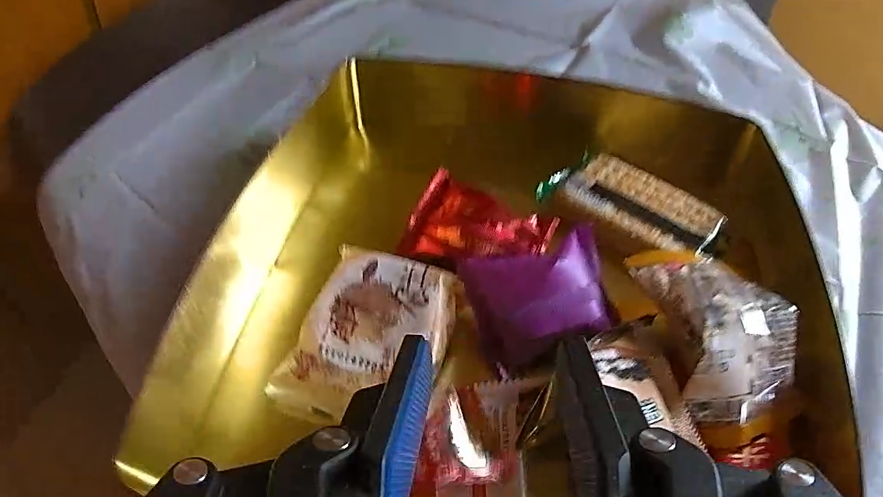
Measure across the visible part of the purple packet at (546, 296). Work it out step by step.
Physical size: about 5.7 cm
Endpoints: (475, 318), (599, 281)
Size in the image = sqrt((599 - 475)^2 + (318 - 281)^2) = 129 px
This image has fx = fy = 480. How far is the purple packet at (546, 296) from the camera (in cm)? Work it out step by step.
Distance = focal length * physical size / size in the image = 480 * 5.7 / 129 = 21.2 cm
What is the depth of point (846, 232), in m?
0.280
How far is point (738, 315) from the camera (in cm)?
17.7
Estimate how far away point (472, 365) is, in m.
0.205
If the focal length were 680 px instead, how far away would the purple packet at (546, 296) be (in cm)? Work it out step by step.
Distance = focal length * physical size / size in the image = 680 * 5.7 / 129 = 30.0 cm
